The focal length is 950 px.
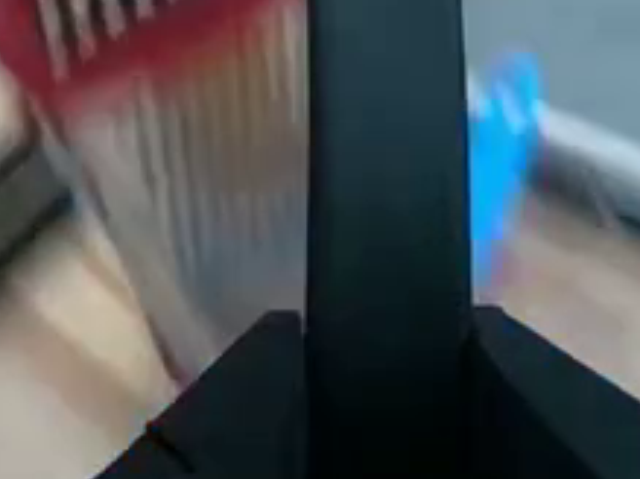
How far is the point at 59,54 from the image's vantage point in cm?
25.5

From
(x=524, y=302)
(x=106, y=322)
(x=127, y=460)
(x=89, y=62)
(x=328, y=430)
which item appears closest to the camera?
(x=127, y=460)

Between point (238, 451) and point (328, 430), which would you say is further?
point (328, 430)

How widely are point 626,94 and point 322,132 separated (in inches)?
57.67

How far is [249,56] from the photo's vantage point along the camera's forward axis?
0.27 m

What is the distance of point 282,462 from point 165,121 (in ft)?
0.69

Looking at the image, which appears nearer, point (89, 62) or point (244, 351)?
point (244, 351)

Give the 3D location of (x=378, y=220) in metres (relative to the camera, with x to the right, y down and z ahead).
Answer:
(0.006, -0.002, 0.096)

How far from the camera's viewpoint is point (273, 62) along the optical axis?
0.905ft

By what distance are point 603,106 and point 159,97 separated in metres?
1.30

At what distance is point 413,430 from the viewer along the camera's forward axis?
0.09 m

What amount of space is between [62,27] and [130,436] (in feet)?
0.73

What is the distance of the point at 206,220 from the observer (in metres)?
0.31

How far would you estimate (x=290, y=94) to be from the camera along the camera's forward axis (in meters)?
0.29

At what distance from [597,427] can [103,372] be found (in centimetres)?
39.1

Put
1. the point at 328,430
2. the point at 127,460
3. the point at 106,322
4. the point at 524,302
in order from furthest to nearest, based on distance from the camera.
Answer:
the point at 106,322
the point at 524,302
the point at 328,430
the point at 127,460

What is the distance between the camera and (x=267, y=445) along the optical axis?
0.244 feet

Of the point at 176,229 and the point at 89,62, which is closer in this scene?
the point at 89,62

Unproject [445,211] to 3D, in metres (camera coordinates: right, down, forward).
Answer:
(0.013, -0.003, 0.097)

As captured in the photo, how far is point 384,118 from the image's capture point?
0.10 metres

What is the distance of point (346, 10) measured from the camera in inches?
3.98

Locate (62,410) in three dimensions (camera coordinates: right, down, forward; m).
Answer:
(-0.118, 0.078, 0.440)

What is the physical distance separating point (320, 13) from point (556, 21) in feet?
5.18
